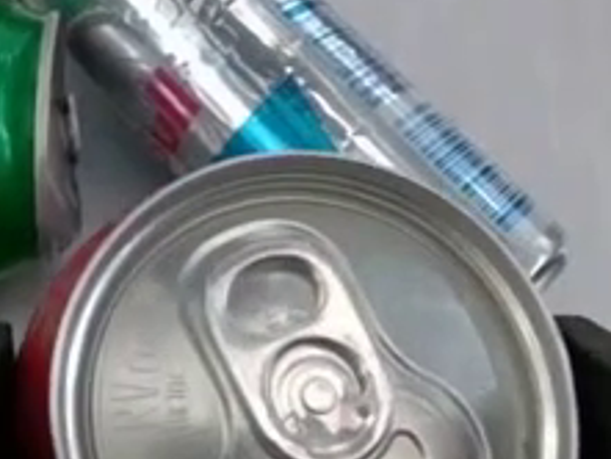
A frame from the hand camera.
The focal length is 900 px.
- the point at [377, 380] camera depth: 3.6 inches.
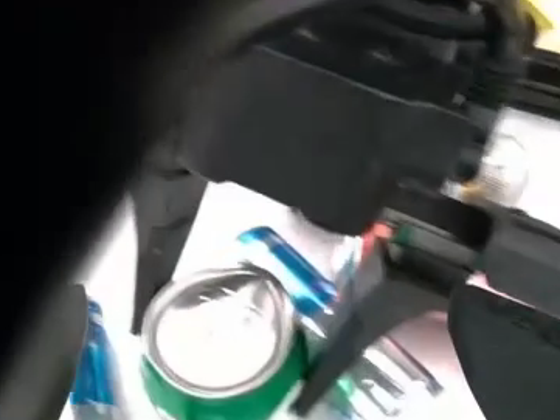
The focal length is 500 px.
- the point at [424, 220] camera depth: 6.3 inches.
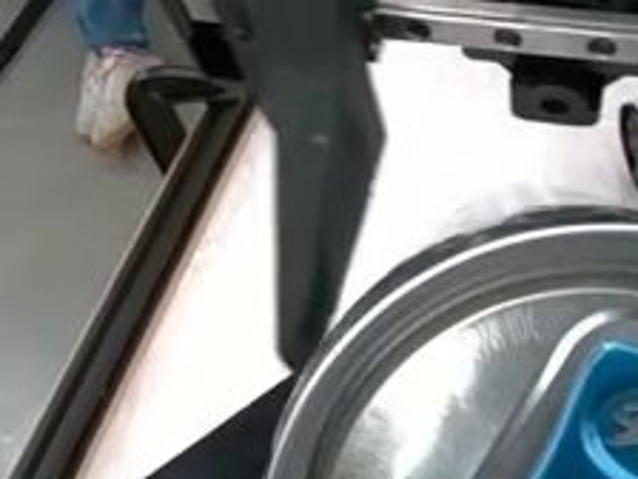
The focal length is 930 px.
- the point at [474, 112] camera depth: 21.7 inches.
